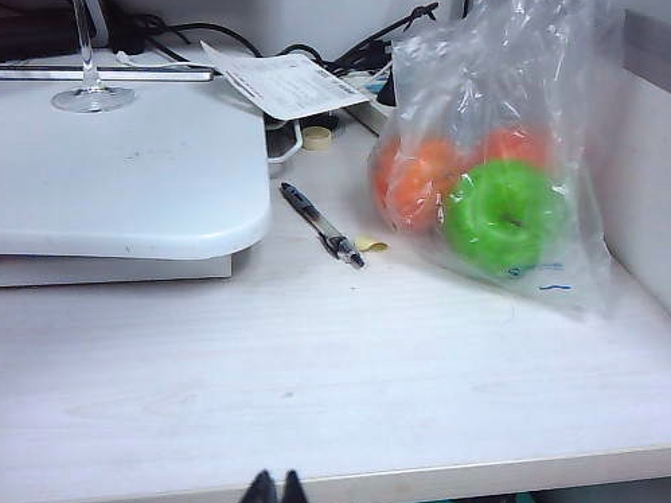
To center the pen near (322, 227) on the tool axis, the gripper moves 10 millimetres left and 165 millimetres down.
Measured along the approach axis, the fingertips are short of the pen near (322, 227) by 358 millimetres.
